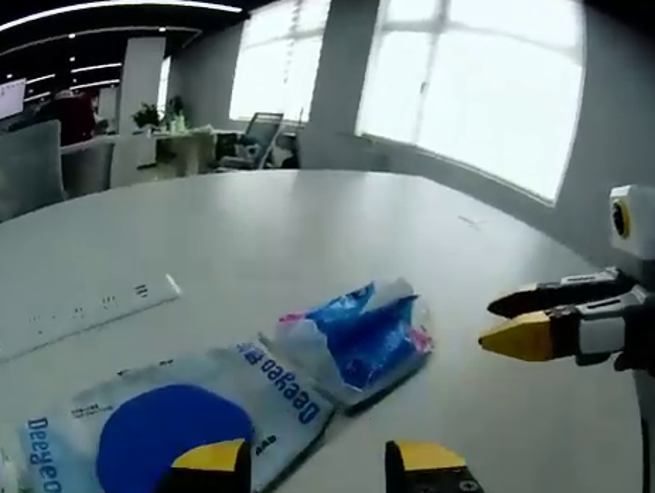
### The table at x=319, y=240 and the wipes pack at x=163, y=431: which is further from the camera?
the table

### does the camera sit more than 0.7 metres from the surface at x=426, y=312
no

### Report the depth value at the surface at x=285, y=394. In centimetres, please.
19.3 centimetres

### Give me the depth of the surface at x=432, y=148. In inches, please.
85.1 inches

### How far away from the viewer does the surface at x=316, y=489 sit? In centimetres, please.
14.1 centimetres

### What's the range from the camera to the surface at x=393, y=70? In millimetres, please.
2219 millimetres

